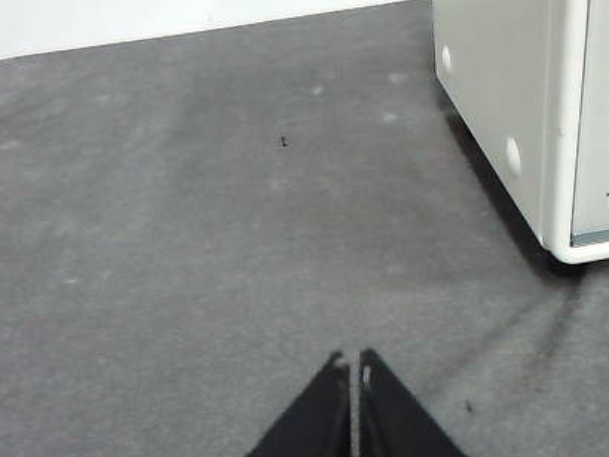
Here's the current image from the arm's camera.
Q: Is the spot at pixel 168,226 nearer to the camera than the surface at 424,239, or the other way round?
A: The surface at 424,239.
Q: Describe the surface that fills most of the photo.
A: It is a flat, dark grey surface with some faint marks and small specks.
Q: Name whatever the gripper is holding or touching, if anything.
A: Nothing
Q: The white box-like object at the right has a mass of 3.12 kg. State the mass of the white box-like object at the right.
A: The white box-like object has a mass of 3.12 kg.
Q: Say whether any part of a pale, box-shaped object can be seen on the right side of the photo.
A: Yes, part of a pale, box-shaped object is visible on the right.
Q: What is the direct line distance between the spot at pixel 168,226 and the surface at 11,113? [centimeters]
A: About 27.1 centimeters.
